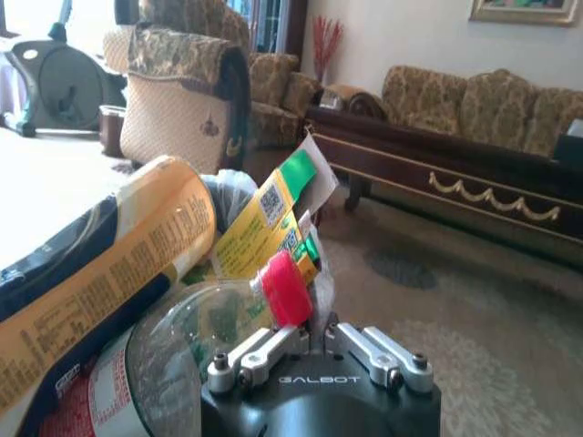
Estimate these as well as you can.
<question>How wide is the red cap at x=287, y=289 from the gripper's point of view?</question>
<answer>0.9 inches wide.</answer>
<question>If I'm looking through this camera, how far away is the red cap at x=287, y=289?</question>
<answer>Somewhere near 6.3 inches.</answer>
